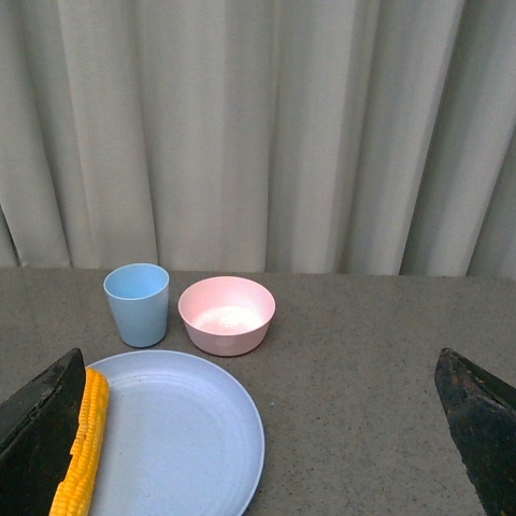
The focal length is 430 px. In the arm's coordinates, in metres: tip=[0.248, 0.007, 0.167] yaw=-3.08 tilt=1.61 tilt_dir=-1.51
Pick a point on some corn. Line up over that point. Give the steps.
Corn: at (73, 493)
Spot straight below the gripper: below the image
Gap right in the image ~ -0.125 m
Gap up in the image ~ 0.125 m
Image right, in the arm's axes = (cos(yaw), sin(yaw)) = (cos(-3.08), sin(-3.08)) = (-0.998, -0.062)
Image up, in the arm's axes = (-sin(yaw), cos(yaw)) = (0.062, -0.998)
Move = gap right * image right + gap up * image up = -0.125 * (-0.998, -0.062) + 0.125 * (0.062, -0.998) = (0.133, -0.117) m
New position = tip + move = (0.248, 0.007) + (0.133, -0.117) = (0.381, -0.110) m
Distance to move = sqrt(0.133**2 + (-0.117)**2) = 0.177 m
Lined up already (within 0.02 m)? 0.177 >= 0.02, so no
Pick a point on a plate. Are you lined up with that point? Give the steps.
Plate: at (184, 434)
Spot straight below the gripper: below the image
Gap right in the image ~ -0.049 m
Gap up in the image ~ 0.211 m
Image right, in the arm's axes = (cos(yaw), sin(yaw)) = (cos(-3.08), sin(-3.08)) = (-0.998, -0.062)
Image up, in the arm's axes = (-sin(yaw), cos(yaw)) = (0.062, -0.998)
Move = gap right * image right + gap up * image up = -0.049 * (-0.998, -0.062) + 0.211 * (0.062, -0.998) = (0.062, -0.208) m
New position = tip + move = (0.248, 0.007) + (0.062, -0.208) = (0.310, -0.201) m
Distance to move = sqrt(0.062**2 + (-0.208)**2) = 0.217 m
Lined up (within 0.02 m)? 0.217 >= 0.02, so no
